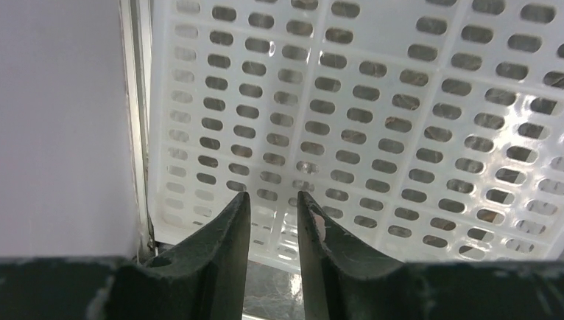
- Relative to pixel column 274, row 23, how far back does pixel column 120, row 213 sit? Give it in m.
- 0.199 m behind.
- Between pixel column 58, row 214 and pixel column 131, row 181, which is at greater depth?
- Probably pixel column 131, row 181.
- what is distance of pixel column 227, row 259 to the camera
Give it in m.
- 0.078 m, roughly.
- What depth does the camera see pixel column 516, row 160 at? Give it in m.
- Pixel column 516, row 160 sits about 0.135 m away.
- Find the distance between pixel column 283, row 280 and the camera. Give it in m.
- About 0.292 m.
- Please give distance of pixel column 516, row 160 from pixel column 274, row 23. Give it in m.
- It comes to 0.119 m.
